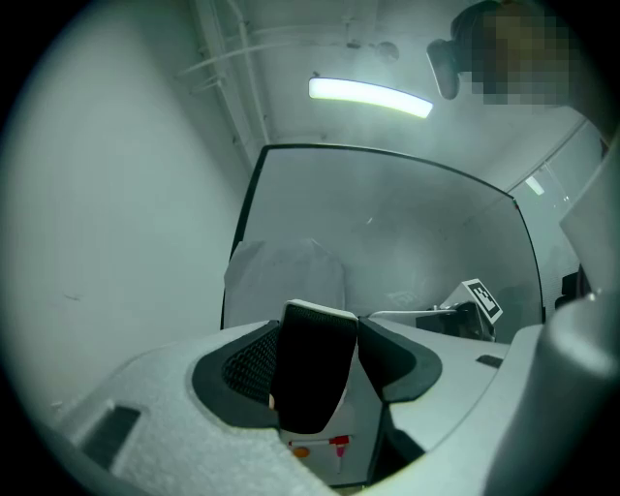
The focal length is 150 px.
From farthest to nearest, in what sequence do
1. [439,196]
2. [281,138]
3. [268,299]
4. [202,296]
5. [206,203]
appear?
[281,138], [206,203], [202,296], [439,196], [268,299]

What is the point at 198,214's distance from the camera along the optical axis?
1.36 metres

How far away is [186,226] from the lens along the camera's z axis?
1.21 m

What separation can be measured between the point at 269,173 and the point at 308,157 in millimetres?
115

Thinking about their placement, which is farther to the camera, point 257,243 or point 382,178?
point 382,178

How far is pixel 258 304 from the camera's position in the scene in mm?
230

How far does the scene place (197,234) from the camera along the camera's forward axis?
1.35m

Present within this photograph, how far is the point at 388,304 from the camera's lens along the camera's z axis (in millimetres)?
235

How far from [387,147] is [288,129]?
1598mm

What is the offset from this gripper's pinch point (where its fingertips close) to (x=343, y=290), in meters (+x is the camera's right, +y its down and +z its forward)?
(0.042, 0.015, 0.122)

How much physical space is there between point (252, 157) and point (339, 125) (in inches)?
57.62

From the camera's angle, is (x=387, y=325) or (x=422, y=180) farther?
(x=422, y=180)

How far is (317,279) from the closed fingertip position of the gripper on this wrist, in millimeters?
128

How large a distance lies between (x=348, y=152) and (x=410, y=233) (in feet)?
0.92

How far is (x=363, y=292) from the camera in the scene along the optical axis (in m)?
0.24

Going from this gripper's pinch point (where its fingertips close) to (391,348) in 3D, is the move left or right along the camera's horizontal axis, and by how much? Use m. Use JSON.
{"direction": "right", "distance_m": 0.029}

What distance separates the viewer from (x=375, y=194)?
316 millimetres

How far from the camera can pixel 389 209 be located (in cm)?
30.1

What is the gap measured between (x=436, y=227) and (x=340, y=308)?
0.30 meters

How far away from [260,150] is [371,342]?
2765 mm

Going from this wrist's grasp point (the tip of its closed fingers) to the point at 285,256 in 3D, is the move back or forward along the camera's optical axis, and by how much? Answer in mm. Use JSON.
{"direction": "forward", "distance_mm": 138}

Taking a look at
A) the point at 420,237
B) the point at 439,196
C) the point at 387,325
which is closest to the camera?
the point at 387,325

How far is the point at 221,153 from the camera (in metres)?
1.69

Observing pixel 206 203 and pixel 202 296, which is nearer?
pixel 202 296

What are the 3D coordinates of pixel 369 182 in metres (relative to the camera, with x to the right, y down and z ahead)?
(0.138, -0.161, 0.328)

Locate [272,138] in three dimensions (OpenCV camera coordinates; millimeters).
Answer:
(-650, -1774, 1985)

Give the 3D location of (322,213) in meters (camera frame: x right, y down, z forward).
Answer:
(0.018, -0.072, 0.297)
